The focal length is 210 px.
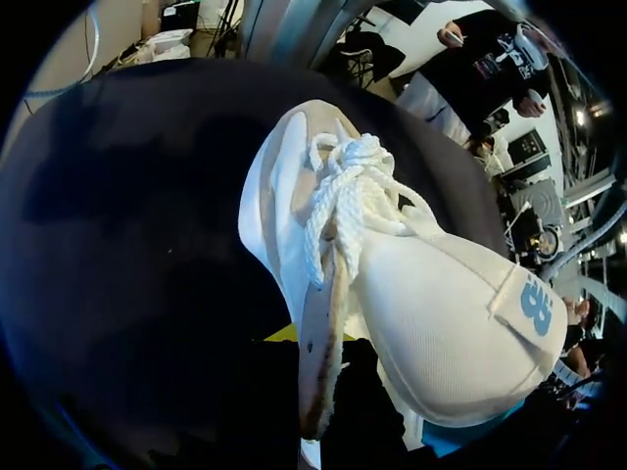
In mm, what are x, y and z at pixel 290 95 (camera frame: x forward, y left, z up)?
(267, 33, 226)

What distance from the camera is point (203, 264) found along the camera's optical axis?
170 millimetres

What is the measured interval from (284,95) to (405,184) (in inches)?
9.35

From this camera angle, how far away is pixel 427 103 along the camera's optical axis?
72.9 cm

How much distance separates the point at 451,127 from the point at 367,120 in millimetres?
753

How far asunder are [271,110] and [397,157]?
8.58 inches

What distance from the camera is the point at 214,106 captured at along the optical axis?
21.4 cm

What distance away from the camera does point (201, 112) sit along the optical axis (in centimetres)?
20.6

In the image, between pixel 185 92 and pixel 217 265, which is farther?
pixel 185 92

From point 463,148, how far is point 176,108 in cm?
77.7

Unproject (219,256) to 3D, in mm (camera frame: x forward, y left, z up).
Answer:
(178, 84, -15)

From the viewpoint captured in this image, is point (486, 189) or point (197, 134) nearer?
point (197, 134)

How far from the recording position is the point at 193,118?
0.20 m

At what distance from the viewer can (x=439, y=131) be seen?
0.45m

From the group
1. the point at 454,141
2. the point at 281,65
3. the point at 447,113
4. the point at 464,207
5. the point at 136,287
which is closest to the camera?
the point at 136,287

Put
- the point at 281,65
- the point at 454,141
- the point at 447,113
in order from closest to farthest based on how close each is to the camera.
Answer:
the point at 281,65
the point at 454,141
the point at 447,113

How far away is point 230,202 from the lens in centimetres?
19.5

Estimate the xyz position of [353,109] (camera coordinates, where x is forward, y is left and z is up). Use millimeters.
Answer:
(311, -74, 232)

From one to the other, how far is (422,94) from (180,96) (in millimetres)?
1039

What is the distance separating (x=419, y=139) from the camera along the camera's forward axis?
0.37 metres

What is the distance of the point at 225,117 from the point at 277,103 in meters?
0.08

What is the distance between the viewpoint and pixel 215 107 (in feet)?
0.70

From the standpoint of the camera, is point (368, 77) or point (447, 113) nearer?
point (447, 113)
